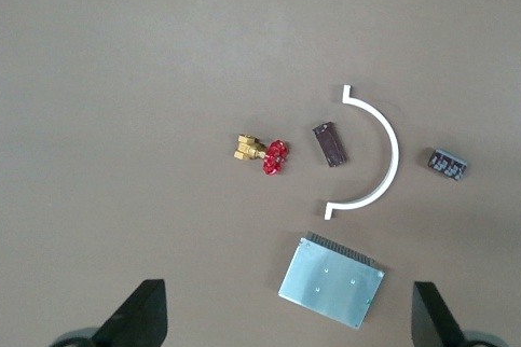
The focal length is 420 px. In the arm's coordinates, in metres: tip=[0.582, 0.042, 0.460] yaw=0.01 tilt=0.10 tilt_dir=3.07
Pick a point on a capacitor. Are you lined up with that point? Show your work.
Capacitor: at (331, 144)
Spot straight below the gripper: (339, 164)
Error right in the picture ≈ -0.010 m
Error up in the picture ≈ 0.029 m
Picture right, in the arm's axes = (cos(yaw), sin(yaw)) = (cos(0.01), sin(0.01)) = (1.000, 0.010)
Picture up, in the arm's axes = (-sin(yaw), cos(yaw)) = (-0.010, 1.000)
Move = error right × picture right + error up × picture up = -0.010 × (1.000, 0.010) + 0.029 × (-0.010, 1.000) = (-0.010, 0.029) m
Target = tip + move = (0.582, 0.042) + (-0.010, 0.029) = (0.572, 0.071) m
Length of the move = √((-0.010)² + 0.029²) = 0.031 m
Lined up (within 0.02 m)? 0.031 ≥ 0.02, so no
